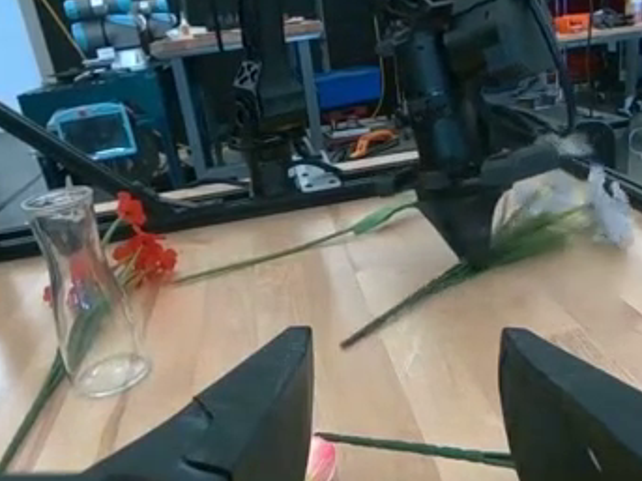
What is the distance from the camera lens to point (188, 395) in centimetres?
42.8

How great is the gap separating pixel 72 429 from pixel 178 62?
242.0 centimetres

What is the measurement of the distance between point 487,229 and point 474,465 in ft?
0.803

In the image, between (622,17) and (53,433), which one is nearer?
(53,433)

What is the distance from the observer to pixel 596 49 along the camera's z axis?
3640 millimetres

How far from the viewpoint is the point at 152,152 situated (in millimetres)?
2683

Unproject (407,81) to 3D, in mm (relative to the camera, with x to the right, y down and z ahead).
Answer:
(72, -131, 498)

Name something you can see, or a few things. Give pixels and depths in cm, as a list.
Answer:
- pale-blossomed flower spray (575, 201): 58.9 cm

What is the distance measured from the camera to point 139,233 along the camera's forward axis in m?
0.646

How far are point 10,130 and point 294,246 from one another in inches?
14.32

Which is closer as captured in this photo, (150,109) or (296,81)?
(296,81)

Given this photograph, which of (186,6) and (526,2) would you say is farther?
(186,6)

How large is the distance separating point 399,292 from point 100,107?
7.708 feet

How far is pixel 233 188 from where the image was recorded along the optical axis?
0.821 m

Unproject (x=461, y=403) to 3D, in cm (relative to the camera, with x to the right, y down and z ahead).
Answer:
(8.8, 10.2, 37.3)

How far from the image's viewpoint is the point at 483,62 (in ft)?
1.467

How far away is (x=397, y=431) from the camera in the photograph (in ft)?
1.178

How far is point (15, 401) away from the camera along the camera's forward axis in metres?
0.454
